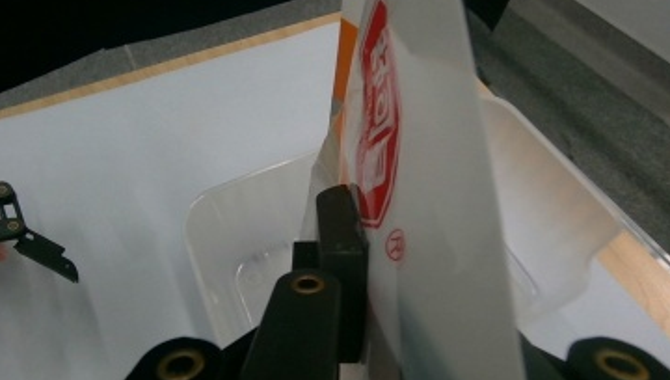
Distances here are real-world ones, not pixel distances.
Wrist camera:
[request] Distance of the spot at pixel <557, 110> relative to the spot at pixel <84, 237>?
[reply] Straight line: 1.392 m.
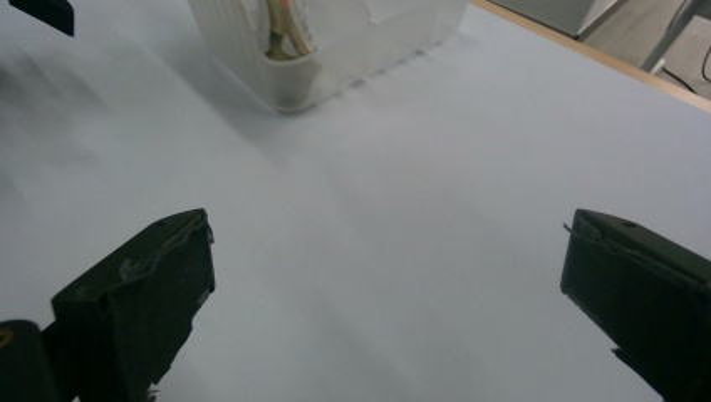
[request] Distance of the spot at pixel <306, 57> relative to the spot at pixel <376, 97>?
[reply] Straight line: 0.076 m.
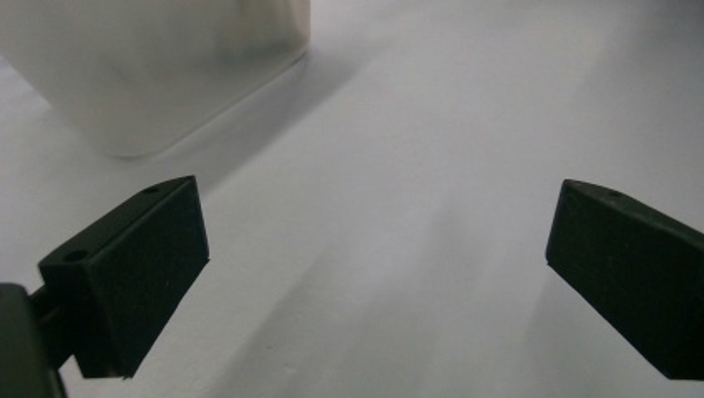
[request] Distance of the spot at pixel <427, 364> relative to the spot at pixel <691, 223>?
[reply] Straight line: 0.123 m.
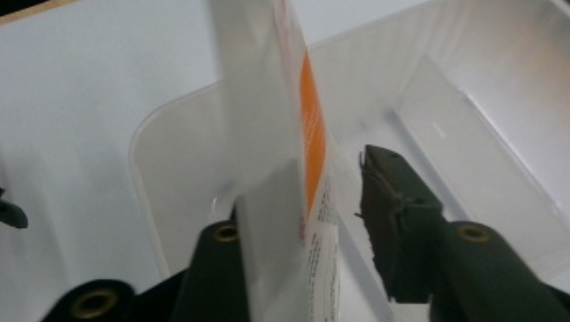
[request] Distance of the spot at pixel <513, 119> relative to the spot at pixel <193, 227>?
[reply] Straight line: 0.225 m.
